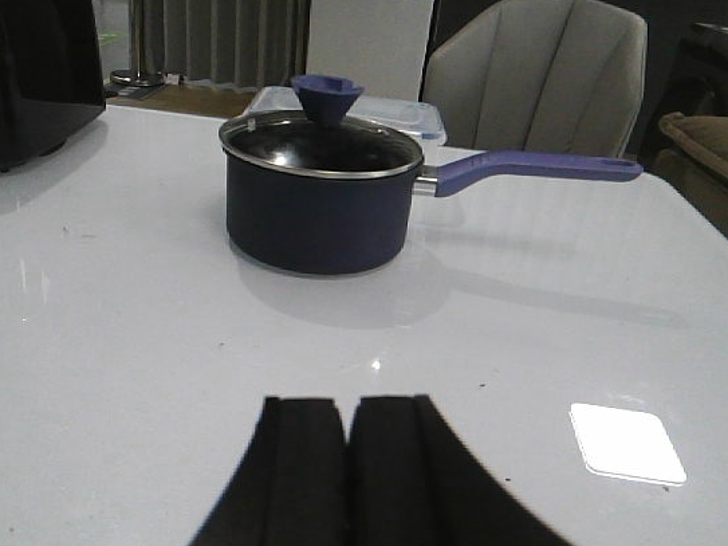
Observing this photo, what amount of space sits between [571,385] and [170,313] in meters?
0.278

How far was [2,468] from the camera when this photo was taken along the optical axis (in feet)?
1.048

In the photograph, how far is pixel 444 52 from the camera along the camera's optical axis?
4.866 ft

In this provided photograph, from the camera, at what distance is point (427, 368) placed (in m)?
0.443

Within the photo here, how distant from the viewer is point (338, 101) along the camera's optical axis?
529 millimetres

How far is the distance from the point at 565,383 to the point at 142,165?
1.607 feet

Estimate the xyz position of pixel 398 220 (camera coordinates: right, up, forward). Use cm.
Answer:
(2.9, 4.4, 55.4)

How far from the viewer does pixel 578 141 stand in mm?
1433

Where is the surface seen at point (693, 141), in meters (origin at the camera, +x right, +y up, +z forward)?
(0.738, 0.295, 1.526)

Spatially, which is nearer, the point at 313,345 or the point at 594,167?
the point at 313,345

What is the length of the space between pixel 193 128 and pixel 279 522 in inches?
32.11

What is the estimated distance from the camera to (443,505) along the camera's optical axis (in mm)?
86

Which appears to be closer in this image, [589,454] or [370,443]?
[370,443]

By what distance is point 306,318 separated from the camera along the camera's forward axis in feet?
1.565

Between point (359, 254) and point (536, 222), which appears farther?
point (536, 222)

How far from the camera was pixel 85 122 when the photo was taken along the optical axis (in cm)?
76.5

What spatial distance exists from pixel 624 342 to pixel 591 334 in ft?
0.076

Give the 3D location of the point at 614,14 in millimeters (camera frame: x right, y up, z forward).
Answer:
(519, 537, 1403)

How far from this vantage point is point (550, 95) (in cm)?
149.5

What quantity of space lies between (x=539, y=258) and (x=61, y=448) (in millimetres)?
444

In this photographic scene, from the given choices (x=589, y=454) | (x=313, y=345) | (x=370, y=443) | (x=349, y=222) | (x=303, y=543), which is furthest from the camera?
(x=349, y=222)

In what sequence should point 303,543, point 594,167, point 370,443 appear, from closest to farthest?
point 303,543 < point 370,443 < point 594,167

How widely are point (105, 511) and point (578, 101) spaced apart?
1.361 metres
